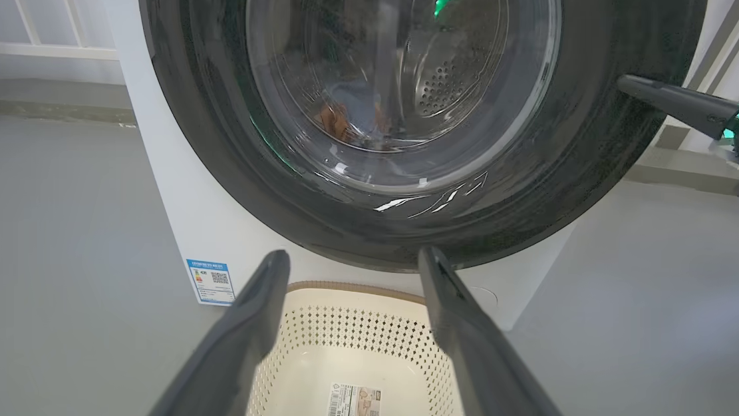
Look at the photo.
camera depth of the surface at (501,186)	363 millimeters
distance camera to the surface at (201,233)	470 millimeters
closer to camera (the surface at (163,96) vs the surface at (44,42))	The surface at (163,96)
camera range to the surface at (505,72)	343 millimeters
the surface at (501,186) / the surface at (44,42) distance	1511 millimeters
